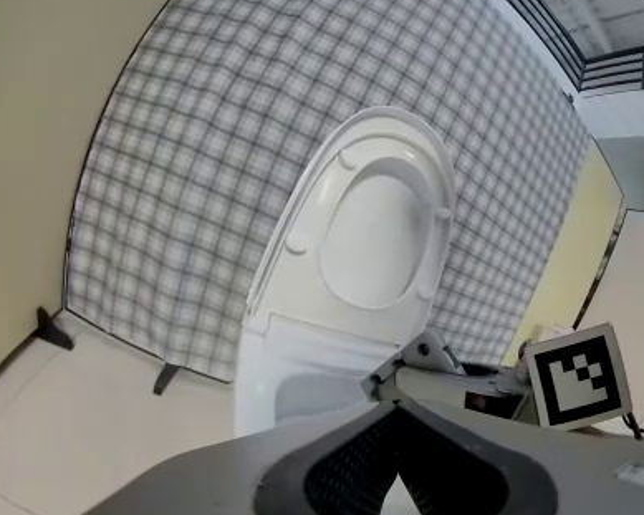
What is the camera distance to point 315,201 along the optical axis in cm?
46.1

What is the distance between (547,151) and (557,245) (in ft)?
1.648

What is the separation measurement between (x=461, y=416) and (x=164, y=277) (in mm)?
835

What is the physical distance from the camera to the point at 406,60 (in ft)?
2.136

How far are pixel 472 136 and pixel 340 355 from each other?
837 mm

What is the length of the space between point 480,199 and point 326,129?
60.5 centimetres

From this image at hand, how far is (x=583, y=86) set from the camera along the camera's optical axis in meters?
1.502

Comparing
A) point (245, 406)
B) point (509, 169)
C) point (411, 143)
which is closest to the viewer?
point (245, 406)

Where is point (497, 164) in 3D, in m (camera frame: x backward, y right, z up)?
(-0.772, 0.651, 0.371)

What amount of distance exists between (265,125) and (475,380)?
753 mm

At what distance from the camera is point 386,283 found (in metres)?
0.534

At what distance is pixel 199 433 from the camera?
67.3 cm

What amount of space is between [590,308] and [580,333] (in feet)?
6.245

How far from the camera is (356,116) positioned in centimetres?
48.1

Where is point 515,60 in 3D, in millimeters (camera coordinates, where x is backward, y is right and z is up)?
(-679, 741, 850)

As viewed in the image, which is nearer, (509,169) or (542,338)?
(509,169)

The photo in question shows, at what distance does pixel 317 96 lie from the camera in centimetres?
66.7

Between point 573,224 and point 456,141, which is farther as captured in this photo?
point 573,224

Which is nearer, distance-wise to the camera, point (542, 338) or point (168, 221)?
point (168, 221)

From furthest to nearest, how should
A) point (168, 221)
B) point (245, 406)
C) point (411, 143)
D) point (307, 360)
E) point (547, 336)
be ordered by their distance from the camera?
1. point (547, 336)
2. point (168, 221)
3. point (411, 143)
4. point (307, 360)
5. point (245, 406)

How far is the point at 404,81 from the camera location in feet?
2.187

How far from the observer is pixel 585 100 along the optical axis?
1449 mm

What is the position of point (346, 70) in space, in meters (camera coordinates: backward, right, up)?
(-0.655, 0.048, 0.560)
